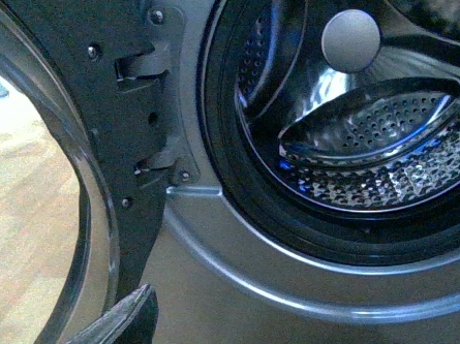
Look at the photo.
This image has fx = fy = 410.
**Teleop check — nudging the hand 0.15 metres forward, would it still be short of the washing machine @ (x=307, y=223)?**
Yep.

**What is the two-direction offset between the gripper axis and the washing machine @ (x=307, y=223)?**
Right by 0.024 metres, then down by 0.175 metres.

